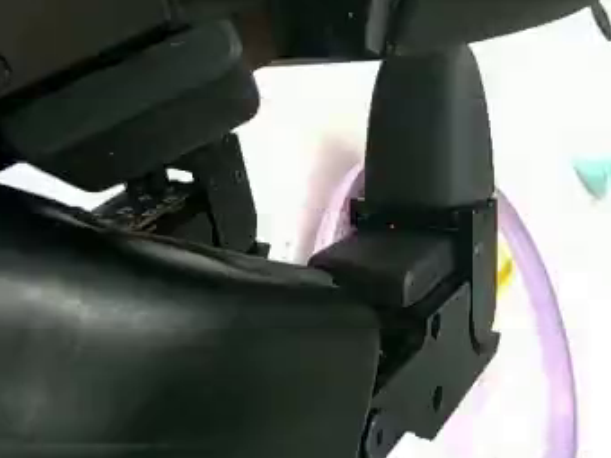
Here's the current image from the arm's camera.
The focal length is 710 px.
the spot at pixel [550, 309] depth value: 41.5cm
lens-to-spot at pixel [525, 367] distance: 38.9cm
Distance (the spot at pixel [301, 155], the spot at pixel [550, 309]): 19.8cm
